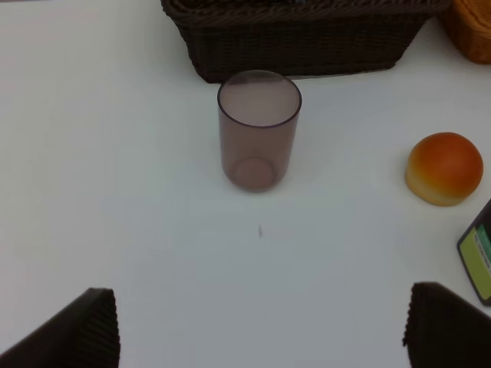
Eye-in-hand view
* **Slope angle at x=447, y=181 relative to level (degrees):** 65
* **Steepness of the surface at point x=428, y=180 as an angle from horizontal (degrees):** 79
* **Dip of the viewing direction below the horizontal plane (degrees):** 52
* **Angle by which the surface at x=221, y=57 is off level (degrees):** 77
